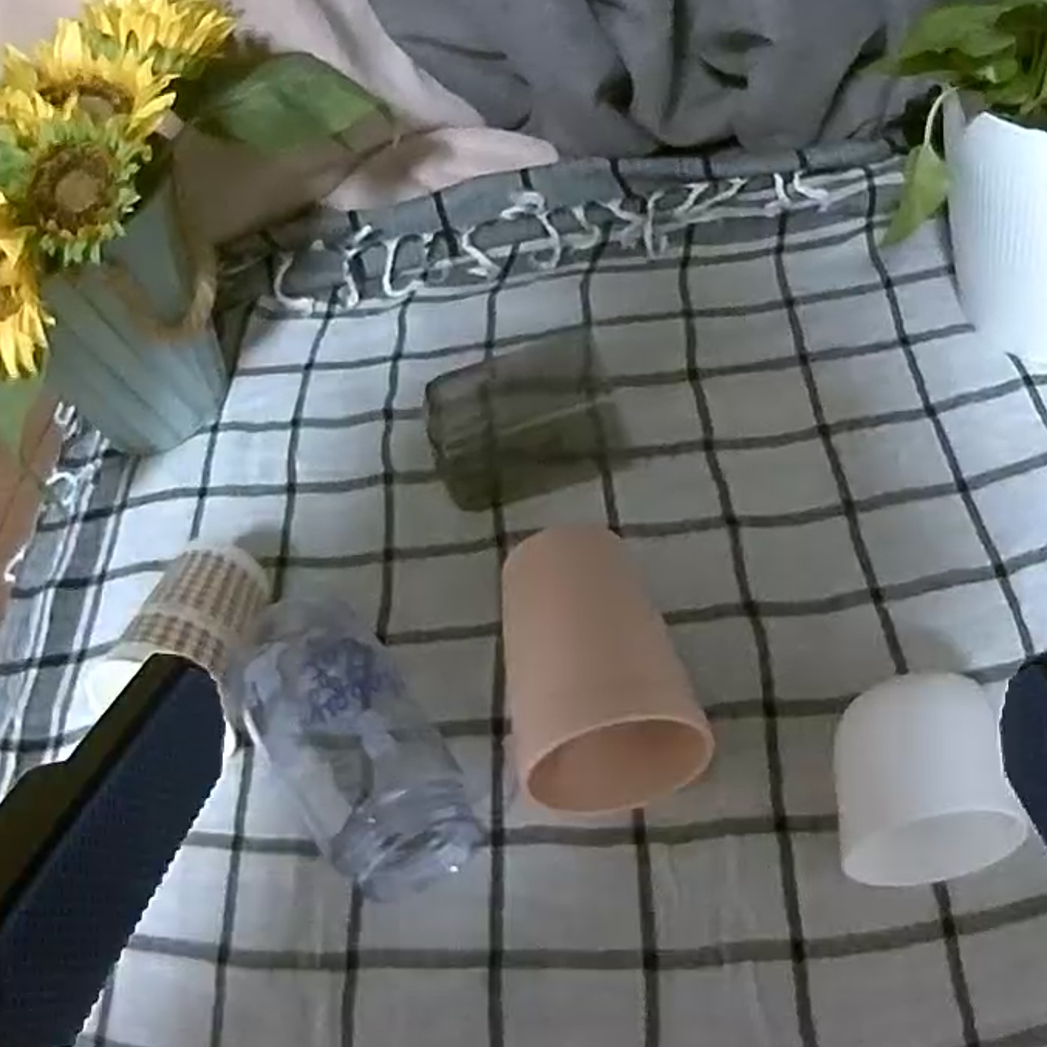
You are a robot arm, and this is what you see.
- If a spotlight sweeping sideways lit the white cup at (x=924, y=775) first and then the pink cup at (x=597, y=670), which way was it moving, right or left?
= left
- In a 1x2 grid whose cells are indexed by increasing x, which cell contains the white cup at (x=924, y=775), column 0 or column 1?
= column 1
